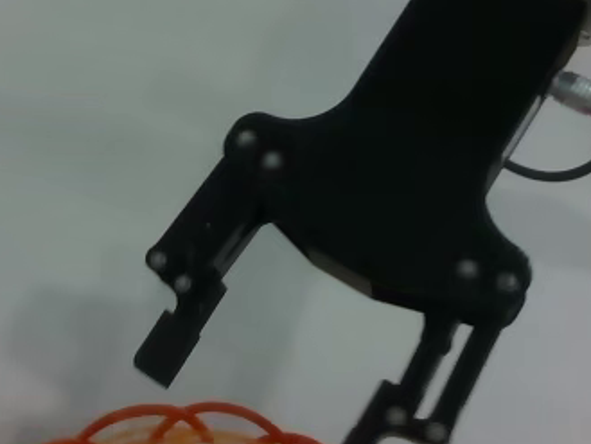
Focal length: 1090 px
1. Is pixel column 69, row 222 in front of pixel column 49, row 47, as seen from the camera?
Options: Yes | No
Yes
2. Relative to the camera, is pixel column 590, row 205 farther off than pixel column 31, row 443?
Options: Yes | No
Yes
3. Please compare pixel column 101, row 408 and pixel column 313, row 284 and say which is nearer to the camera.
Options: pixel column 313, row 284 | pixel column 101, row 408
pixel column 101, row 408
